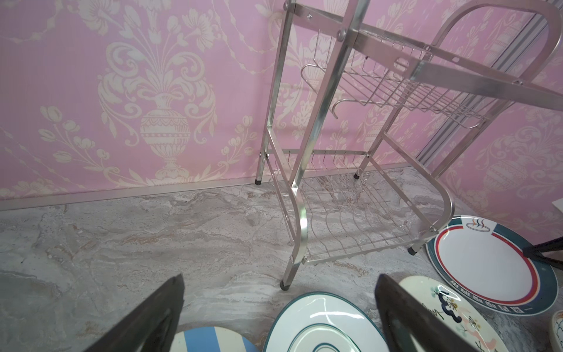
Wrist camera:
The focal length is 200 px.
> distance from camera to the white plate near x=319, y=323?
Roughly 29.2 centimetres.
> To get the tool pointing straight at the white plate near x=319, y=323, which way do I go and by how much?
I'd say 6.2 centimetres right and 22.9 centimetres down.
